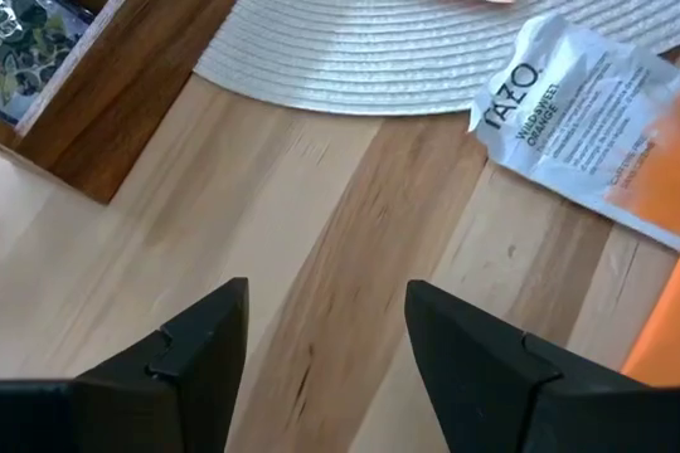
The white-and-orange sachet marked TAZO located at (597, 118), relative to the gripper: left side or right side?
right
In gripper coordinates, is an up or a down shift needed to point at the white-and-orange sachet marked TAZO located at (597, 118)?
up
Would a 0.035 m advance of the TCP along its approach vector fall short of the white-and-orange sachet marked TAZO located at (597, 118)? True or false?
true
